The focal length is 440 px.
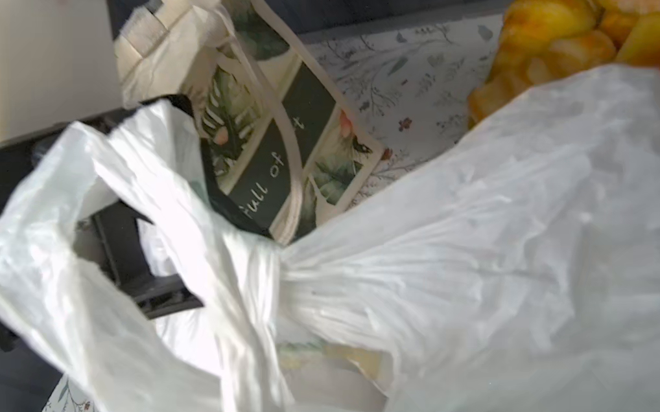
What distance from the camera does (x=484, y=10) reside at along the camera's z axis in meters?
0.547

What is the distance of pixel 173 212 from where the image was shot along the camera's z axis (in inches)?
4.00

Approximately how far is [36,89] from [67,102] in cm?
1.1

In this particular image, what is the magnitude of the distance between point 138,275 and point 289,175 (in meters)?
0.282

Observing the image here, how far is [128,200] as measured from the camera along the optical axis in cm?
10.8

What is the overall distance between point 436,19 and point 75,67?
521 mm

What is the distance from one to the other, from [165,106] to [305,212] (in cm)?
32.1

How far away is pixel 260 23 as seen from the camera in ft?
1.251

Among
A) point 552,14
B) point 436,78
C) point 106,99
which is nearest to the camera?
point 106,99

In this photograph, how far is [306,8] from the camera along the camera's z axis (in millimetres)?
718

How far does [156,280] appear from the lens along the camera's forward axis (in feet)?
0.450

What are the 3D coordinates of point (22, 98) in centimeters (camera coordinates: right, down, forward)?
(-9.9, -3.3, 12.6)

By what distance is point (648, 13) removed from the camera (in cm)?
37.4

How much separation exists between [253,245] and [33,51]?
95mm

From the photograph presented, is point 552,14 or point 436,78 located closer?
point 552,14

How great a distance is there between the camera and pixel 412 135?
19.94 inches

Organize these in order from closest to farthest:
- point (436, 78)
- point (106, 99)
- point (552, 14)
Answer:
point (106, 99), point (552, 14), point (436, 78)

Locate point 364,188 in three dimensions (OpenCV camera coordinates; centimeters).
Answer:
(3.3, -1.8, 49.9)

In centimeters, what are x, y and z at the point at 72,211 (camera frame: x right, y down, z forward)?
(-7.0, 0.1, 10.8)

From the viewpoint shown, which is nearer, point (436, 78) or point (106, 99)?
point (106, 99)

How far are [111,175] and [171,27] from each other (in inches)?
15.47

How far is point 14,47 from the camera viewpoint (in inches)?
4.71
